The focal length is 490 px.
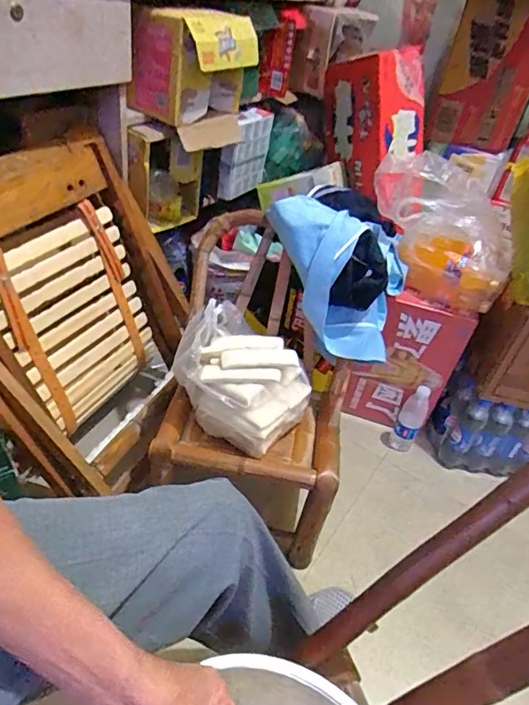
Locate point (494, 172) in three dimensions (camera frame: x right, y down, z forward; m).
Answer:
(0.604, -0.473, 1.359)

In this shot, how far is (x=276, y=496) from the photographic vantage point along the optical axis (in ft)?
3.396

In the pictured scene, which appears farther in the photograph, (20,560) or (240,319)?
(240,319)

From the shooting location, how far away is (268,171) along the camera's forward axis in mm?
1683

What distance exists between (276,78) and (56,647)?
152.3 cm

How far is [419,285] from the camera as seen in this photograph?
122.2 cm

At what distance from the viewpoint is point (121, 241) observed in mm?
1148

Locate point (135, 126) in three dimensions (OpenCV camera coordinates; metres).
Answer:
(-0.297, -0.517, 1.151)

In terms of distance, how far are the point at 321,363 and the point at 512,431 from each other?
49.6 cm

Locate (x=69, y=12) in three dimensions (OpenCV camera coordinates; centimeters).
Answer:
(-34.9, -60.5, 90.0)

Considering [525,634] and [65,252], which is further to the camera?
[65,252]

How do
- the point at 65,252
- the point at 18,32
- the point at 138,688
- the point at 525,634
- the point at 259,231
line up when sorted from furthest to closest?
the point at 259,231
the point at 65,252
the point at 18,32
the point at 525,634
the point at 138,688

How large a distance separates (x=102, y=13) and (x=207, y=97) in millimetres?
305

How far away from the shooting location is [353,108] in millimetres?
1431

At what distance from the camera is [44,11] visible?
0.862 m

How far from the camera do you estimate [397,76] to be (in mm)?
1310

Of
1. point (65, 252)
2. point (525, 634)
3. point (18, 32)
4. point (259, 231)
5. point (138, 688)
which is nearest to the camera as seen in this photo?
point (138, 688)

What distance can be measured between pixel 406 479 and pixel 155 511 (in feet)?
2.986

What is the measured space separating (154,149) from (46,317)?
1.536ft

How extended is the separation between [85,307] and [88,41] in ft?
1.697

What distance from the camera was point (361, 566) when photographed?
1045mm

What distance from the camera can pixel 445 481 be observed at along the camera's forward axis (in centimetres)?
125.4

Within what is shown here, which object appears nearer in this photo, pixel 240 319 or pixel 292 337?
pixel 240 319
